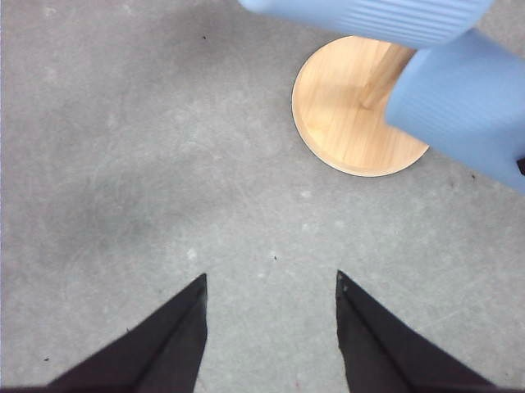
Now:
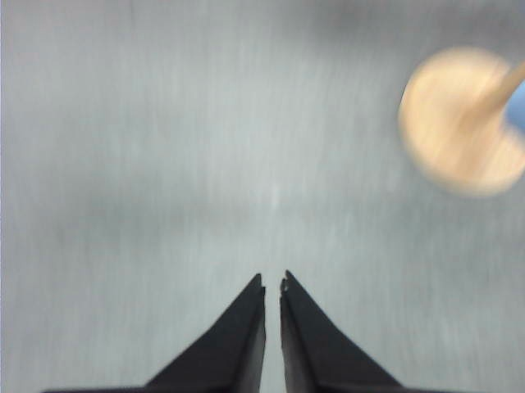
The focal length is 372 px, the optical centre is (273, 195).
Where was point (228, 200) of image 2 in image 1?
[137, 258]
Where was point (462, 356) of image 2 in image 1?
hidden
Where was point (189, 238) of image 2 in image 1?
[110, 313]
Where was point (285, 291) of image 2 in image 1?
on the gripper
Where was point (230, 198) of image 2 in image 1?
[140, 255]
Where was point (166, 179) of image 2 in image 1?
[65, 259]
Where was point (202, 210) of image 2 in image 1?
[113, 278]
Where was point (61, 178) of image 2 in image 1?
out of view
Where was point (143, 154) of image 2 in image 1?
[33, 239]
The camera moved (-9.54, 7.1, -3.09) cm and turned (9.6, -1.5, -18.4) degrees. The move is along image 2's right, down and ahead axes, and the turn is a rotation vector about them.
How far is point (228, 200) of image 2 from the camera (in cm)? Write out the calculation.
Same point in image 1: (137, 258)
Lens distortion: small
Without the rotation = (137, 258) rotated by (-9.6, 1.5, 18.4) degrees = (120, 276)
Disparity in x = 120 - 228 = -108 px
Pixels from centre = 120 - 273 = -153 px
Depth = (focal length * move right - pixels from centre * move ahead) / disparity = (372 * (-9.54) - (-153) * (-3.09)) / (-108) = (-3548.88 - 472.77) / (-108) = -4021.65 / (-108) = 37.2 cm
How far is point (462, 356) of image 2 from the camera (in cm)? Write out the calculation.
Same point in image 1: hidden, so can't triangulate
Estimated depth ~ 35.0 cm
